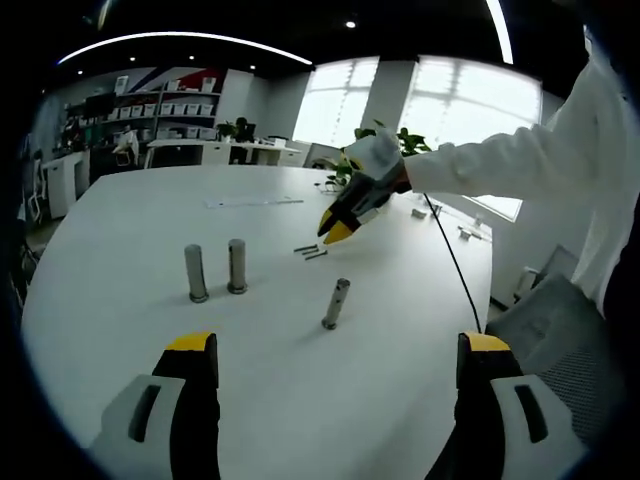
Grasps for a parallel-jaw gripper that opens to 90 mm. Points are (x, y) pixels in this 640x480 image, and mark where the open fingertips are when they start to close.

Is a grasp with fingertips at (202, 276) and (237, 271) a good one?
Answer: No

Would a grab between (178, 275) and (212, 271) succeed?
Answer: Yes

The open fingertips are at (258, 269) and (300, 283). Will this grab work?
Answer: No

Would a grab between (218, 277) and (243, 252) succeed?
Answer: Yes

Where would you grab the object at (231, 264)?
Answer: [[218, 258], [255, 272]]

